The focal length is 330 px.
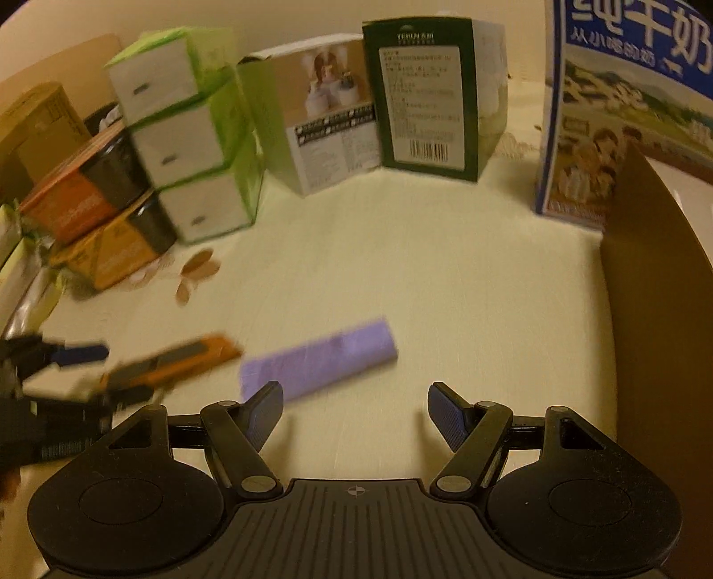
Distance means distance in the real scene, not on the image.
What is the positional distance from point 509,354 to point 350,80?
338mm

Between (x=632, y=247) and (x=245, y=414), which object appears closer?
(x=245, y=414)

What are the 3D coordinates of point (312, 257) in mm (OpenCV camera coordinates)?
(-41, -49, 314)

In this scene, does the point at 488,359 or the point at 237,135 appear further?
the point at 237,135

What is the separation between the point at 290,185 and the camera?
413mm

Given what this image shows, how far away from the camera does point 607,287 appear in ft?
0.758

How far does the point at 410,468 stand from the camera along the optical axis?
0.173m

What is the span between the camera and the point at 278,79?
0.287m

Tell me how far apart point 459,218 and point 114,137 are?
37.4 cm

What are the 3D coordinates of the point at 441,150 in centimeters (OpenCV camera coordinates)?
(10.3, -19.0, 35.8)

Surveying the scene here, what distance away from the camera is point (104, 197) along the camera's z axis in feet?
0.915

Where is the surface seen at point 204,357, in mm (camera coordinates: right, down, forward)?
(-114, 37, 232)

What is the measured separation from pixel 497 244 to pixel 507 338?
109 millimetres

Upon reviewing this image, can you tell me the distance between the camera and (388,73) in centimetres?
31.2

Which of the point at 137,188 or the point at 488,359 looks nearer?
the point at 488,359

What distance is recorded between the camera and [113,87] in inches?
8.24

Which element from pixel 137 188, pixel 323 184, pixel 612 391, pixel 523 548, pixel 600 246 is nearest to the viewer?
pixel 523 548

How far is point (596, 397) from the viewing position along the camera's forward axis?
175 mm

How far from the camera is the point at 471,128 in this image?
319 mm

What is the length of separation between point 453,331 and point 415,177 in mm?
244

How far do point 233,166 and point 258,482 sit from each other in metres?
0.340

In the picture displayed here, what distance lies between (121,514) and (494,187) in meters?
0.419

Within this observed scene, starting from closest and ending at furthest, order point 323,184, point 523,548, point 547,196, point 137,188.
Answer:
point 523,548 → point 547,196 → point 137,188 → point 323,184
